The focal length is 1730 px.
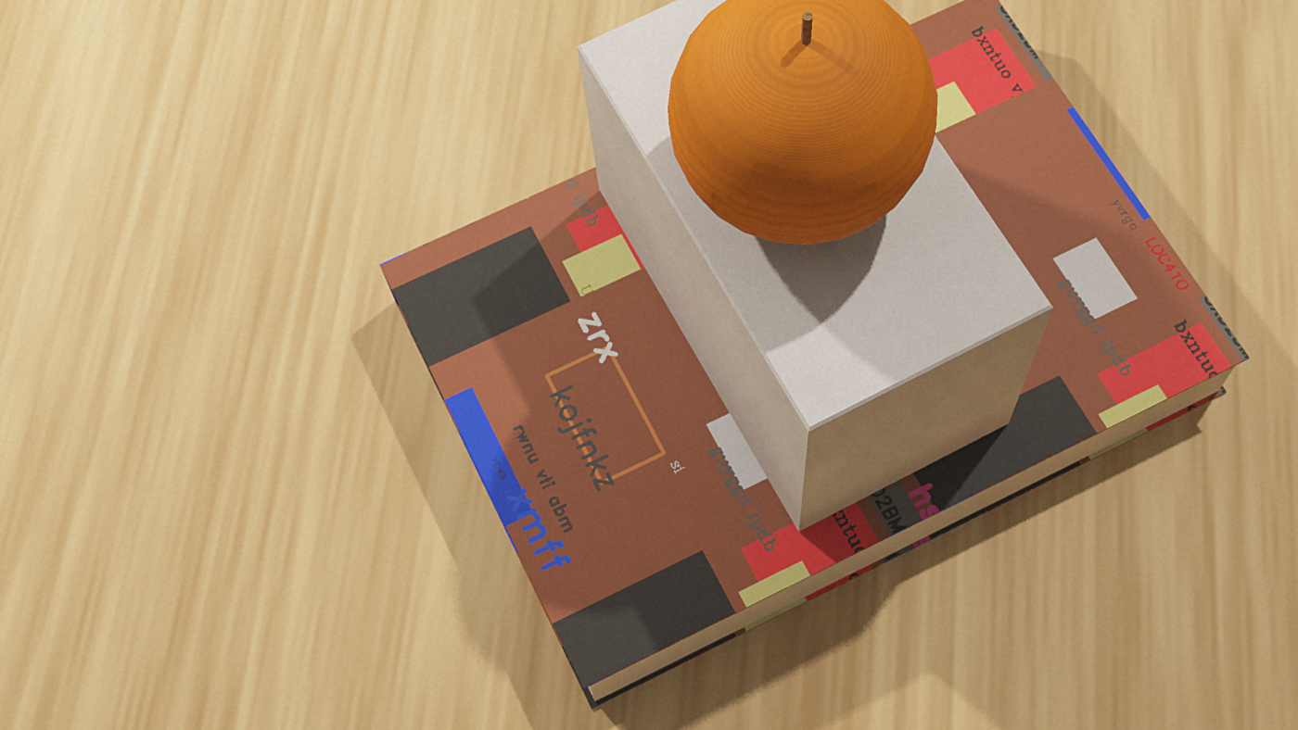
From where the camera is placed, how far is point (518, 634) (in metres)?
0.543

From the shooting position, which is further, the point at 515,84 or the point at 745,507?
the point at 515,84

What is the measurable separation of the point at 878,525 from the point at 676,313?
3.59 inches

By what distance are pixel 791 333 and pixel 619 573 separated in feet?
0.348

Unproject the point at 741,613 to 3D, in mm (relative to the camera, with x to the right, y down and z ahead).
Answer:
(28, 75, 523)

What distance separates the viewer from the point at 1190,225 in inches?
23.13

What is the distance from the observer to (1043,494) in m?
0.552

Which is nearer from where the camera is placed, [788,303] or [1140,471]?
[788,303]

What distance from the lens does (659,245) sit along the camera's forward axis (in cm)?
51.7

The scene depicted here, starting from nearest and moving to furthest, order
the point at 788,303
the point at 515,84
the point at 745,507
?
the point at 788,303 → the point at 745,507 → the point at 515,84

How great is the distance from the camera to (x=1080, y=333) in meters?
0.543

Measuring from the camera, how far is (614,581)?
20.41 inches

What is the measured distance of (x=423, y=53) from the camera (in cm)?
63.0

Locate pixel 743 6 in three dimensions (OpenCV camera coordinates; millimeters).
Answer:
(23, -88, 426)

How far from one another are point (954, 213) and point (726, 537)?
12.3cm

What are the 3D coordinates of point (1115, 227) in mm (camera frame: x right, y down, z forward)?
(150, -44, 557)

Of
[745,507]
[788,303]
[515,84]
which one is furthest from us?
[515,84]

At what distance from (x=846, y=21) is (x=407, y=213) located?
0.230m

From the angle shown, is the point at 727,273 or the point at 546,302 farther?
the point at 546,302

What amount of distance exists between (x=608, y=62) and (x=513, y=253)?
0.094 meters

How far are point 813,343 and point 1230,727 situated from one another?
187 millimetres

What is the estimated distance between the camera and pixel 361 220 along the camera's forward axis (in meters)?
0.604

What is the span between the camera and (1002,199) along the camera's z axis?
563 mm
